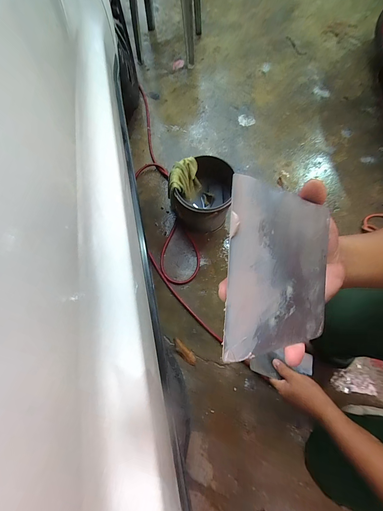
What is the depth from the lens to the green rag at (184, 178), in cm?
89.6
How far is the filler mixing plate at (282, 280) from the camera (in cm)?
20.3
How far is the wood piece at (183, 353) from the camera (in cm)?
88.8
